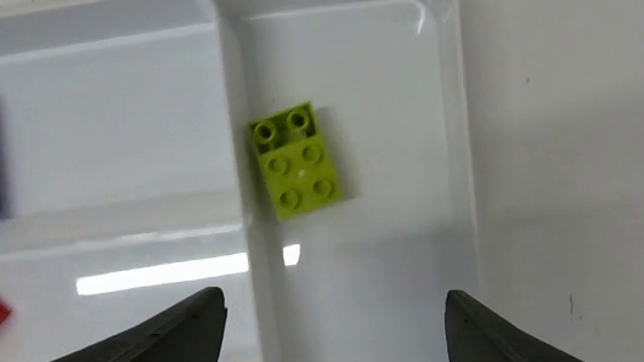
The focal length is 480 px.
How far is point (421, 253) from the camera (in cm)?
23.3
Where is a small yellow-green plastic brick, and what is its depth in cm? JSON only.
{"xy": [289, 146], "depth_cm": 21.2}
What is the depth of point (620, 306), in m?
0.231
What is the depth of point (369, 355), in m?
0.236
